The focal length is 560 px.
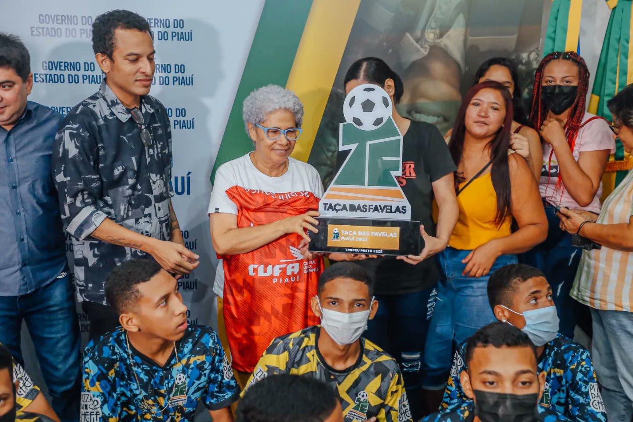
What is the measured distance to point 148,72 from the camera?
2.59m

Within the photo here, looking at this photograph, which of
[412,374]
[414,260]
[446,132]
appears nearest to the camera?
[414,260]

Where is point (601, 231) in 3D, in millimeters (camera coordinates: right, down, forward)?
(1383, 98, 2709)

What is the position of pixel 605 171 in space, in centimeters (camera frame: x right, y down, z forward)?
(179, -24, 346)

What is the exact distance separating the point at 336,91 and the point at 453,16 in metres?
0.87

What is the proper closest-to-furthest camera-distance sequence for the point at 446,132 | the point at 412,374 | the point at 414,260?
the point at 414,260
the point at 412,374
the point at 446,132

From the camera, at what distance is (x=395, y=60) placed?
354 centimetres

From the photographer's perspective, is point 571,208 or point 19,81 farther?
point 571,208

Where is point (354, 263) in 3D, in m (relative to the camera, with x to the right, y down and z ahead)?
(0.17, 0.24, 2.53)

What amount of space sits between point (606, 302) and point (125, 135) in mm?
2470

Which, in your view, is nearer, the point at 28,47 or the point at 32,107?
the point at 32,107

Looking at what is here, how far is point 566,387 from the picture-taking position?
2.30 meters

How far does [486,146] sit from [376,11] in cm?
122

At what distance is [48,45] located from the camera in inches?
129

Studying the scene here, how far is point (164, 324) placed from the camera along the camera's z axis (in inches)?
87.7

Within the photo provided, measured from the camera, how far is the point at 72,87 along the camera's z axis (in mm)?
3326

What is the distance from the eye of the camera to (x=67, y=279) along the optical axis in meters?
2.76

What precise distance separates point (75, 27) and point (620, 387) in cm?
358

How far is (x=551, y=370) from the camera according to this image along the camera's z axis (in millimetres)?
2355

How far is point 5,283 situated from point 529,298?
7.80ft

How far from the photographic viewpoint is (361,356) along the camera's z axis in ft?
7.60

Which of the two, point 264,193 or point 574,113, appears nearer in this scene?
point 264,193

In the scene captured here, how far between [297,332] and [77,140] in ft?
4.20
